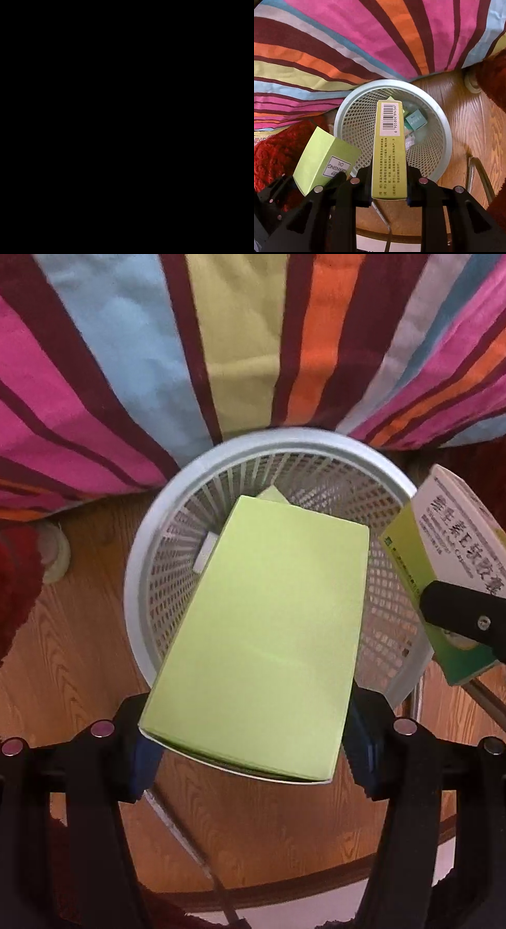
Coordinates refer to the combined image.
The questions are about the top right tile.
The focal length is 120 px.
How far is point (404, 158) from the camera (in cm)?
8.2
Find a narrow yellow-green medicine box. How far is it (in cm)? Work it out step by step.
Location: (389, 148)
Opposite edges: (373, 149), (405, 148)
Span in pixels = sqrt((405 - 373)**2 + (149 - 148)**2) = 32 px
Physical span ~ 2.3 cm
Distance from the camera = focal length * physical span / span in pixels = 120 * 2.3 / 32 = 8.6 cm
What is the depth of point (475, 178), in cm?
39.2
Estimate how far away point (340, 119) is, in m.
0.25
